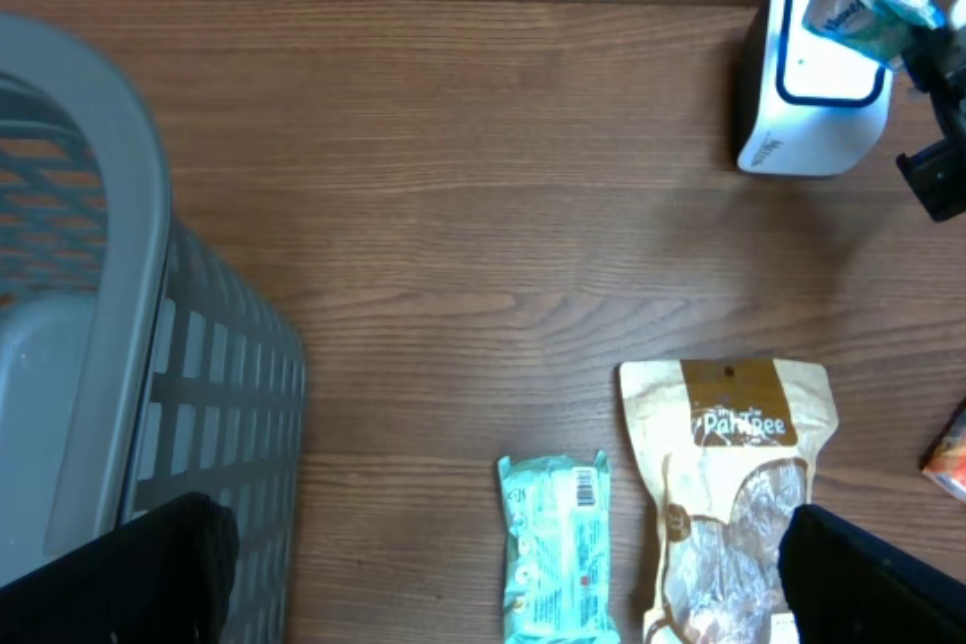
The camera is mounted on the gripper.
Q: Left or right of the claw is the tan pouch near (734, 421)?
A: Should be right.
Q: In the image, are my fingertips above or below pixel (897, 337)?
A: In the image, the fingertips are below pixel (897, 337).
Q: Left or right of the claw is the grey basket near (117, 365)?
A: Should be left.
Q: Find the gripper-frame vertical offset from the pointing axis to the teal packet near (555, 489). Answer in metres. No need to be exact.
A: Go 0.20 metres down.
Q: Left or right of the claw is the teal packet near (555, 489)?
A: Should be right.
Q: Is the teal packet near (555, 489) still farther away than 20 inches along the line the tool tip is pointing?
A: no
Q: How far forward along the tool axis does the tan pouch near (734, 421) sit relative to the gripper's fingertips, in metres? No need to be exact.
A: Around 0.25 metres to go.
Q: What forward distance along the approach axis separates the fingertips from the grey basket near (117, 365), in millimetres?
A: Still 42 millimetres.
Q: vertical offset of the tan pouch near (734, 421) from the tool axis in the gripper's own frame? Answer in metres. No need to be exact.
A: It's 0.16 metres down.
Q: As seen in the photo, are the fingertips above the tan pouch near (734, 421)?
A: No.
